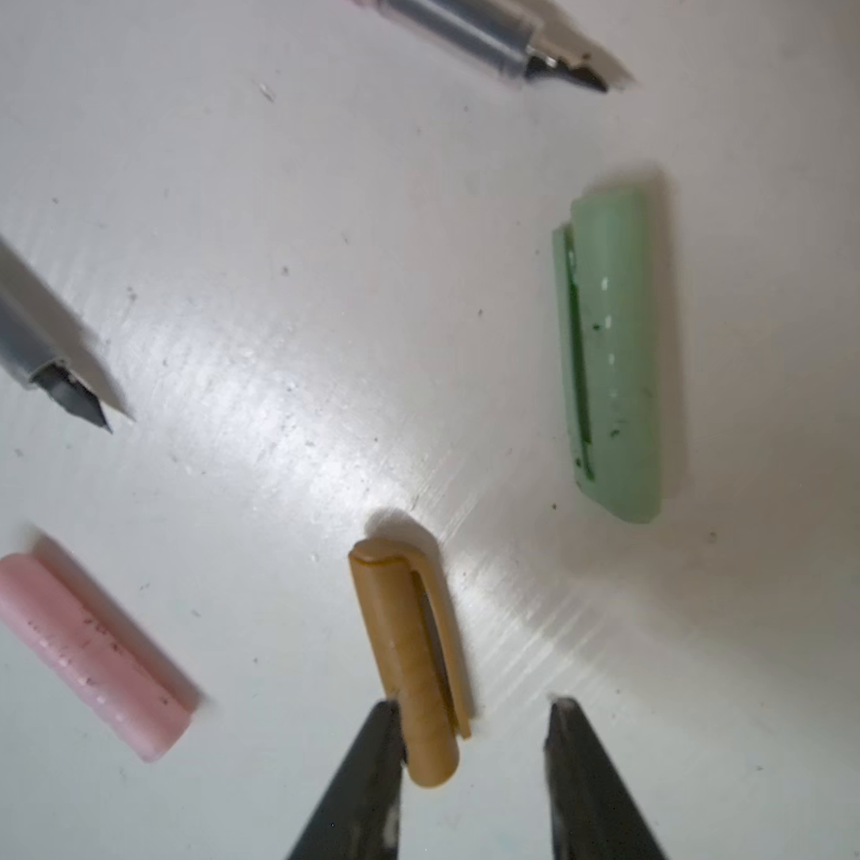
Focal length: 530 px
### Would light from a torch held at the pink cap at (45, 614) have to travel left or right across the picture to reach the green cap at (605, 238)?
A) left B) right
B) right

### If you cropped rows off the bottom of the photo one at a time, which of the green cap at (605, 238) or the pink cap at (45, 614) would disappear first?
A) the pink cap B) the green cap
A) the pink cap

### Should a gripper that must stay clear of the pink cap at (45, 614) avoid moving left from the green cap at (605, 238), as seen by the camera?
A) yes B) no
A) yes

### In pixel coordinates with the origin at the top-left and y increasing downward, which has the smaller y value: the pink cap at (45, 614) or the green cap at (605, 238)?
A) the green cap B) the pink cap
A) the green cap

